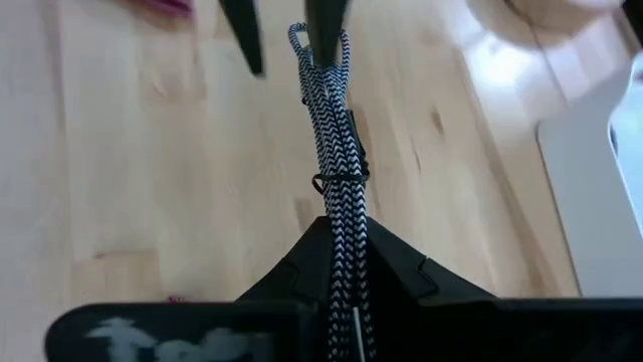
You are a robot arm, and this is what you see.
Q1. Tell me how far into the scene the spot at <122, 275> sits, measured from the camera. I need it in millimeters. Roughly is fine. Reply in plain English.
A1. The depth is 186 millimeters.

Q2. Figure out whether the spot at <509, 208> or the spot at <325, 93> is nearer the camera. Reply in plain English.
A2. The spot at <325, 93> is closer to the camera.

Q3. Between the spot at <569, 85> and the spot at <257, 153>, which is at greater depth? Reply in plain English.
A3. The spot at <569, 85> lies farther out.

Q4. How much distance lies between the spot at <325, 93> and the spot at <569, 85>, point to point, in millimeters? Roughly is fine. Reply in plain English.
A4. roughly 313 millimeters

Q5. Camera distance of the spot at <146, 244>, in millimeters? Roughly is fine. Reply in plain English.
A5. Roughly 193 millimeters.

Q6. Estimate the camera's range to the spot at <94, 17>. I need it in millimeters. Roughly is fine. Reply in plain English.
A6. Estimated at 222 millimeters.

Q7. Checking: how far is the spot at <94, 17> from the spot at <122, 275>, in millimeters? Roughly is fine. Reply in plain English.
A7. They're about 175 millimeters apart.

